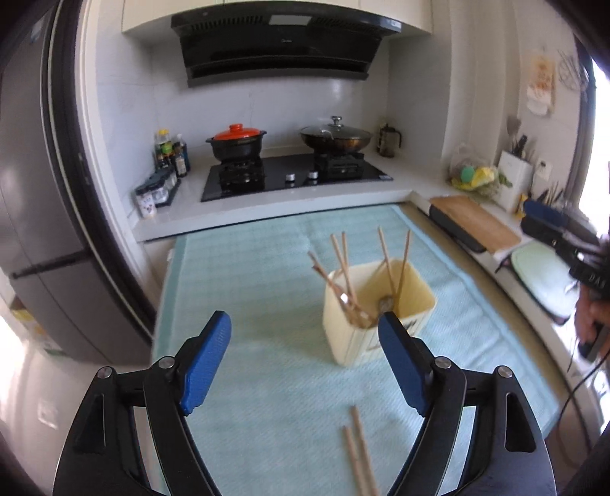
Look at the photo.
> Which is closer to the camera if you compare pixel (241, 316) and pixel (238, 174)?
pixel (241, 316)
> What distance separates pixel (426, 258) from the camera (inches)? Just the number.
23.6
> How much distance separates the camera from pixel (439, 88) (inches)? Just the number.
28.3
